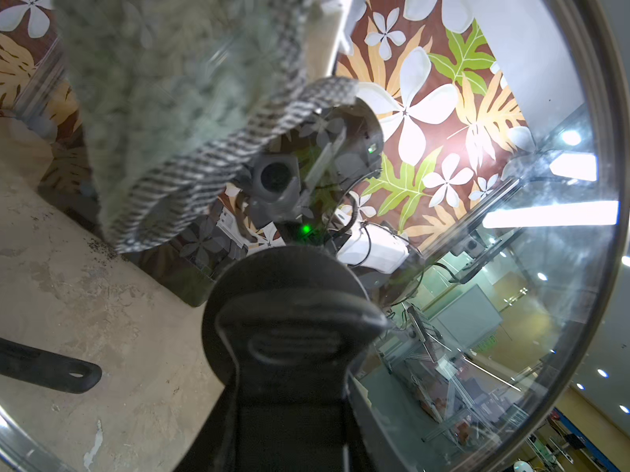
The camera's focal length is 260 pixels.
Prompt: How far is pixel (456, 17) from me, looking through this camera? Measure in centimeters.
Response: The estimated depth of pixel (456, 17) from the camera is 66.7 cm.

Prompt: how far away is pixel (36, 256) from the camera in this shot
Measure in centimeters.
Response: Pixel (36, 256) sits 39.9 cm from the camera.

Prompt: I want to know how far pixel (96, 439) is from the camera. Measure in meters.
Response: From the viewpoint of this photo, pixel (96, 439) is 0.323 m away.

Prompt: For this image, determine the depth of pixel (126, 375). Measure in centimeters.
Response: The estimated depth of pixel (126, 375) from the camera is 40.0 cm.

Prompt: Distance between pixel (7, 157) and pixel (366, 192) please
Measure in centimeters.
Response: Measured point to point, pixel (7, 157) and pixel (366, 192) are 81.6 cm apart.

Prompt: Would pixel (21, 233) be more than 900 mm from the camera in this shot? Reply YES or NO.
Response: NO

